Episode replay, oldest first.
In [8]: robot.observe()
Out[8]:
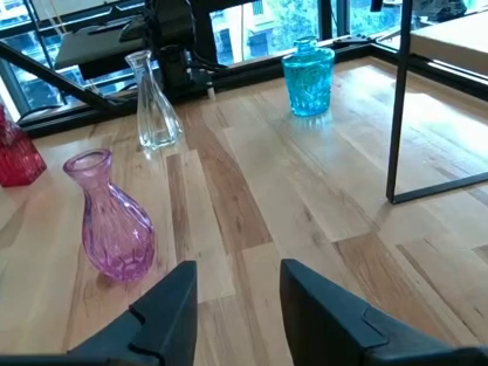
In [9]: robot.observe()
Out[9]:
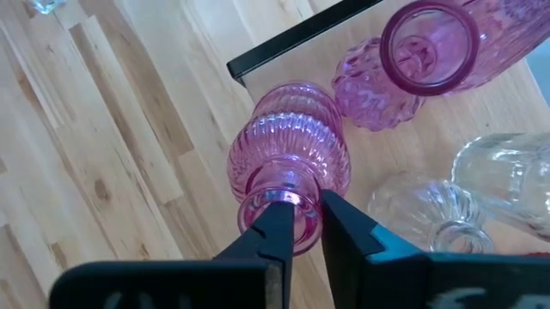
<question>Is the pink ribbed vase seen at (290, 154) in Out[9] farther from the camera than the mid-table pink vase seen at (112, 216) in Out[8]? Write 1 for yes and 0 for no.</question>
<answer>0</answer>
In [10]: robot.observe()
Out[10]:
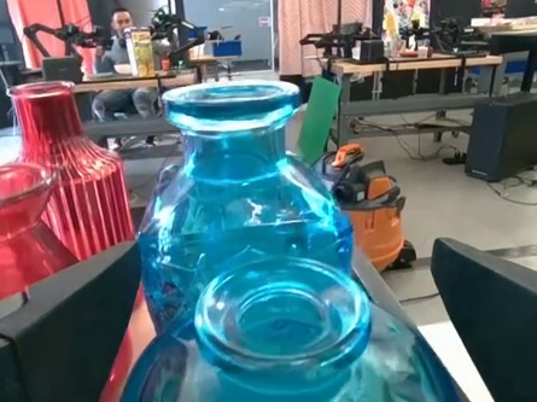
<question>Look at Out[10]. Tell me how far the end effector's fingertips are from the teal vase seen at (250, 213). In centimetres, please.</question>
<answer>1.6 centimetres</answer>
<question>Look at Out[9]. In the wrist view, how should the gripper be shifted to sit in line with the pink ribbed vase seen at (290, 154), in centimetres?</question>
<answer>left by 0.6 centimetres; up by 1.5 centimetres</answer>
